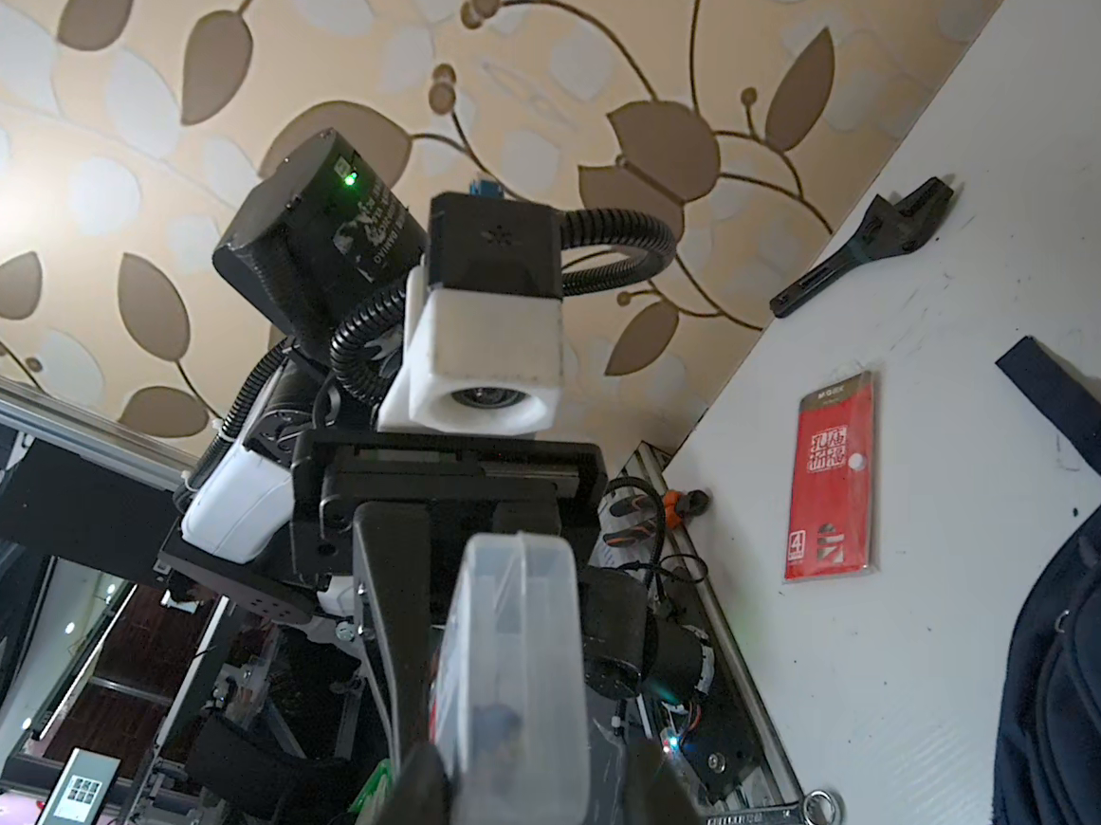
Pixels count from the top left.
- If the robot kept only the right half of the image, would the red card at x=834, y=443 still be visible?
(a) yes (b) no
- (a)
- Where should a robot be, right or left of the red card at x=834, y=443, to push it away from the side edge of the picture it's nearest?
(a) right (b) left
- (a)
